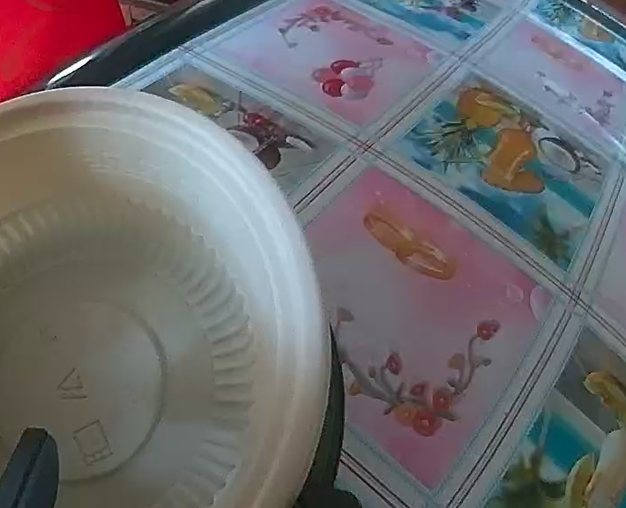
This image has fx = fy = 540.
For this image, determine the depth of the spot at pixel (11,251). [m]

0.146 metres

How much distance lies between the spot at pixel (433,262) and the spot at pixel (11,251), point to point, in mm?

194 millimetres

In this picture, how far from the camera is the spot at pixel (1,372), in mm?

140 millimetres

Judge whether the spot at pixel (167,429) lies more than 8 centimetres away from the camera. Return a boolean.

true

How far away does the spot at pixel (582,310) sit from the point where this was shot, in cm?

26.7 centimetres

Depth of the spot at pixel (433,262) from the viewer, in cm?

26.8 centimetres

